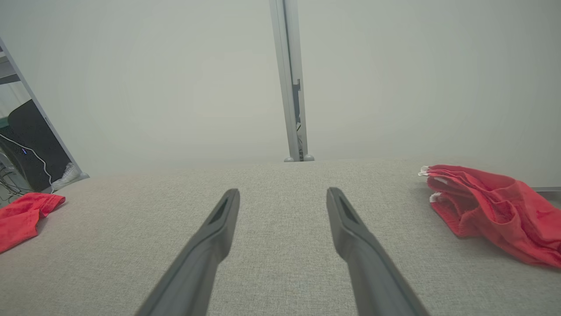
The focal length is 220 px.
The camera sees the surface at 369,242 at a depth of 7.4 centimetres.
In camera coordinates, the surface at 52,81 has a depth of 77.0 centimetres.
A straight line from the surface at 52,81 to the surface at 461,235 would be 126.2 centimetres long.
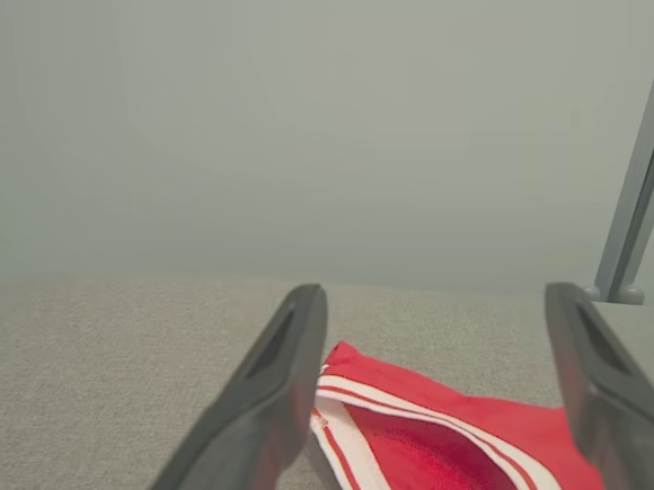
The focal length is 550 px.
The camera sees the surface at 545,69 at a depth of 64.1 centimetres.
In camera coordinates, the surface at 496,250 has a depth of 74.4 centimetres.
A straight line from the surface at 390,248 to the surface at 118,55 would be 39.2 centimetres long.
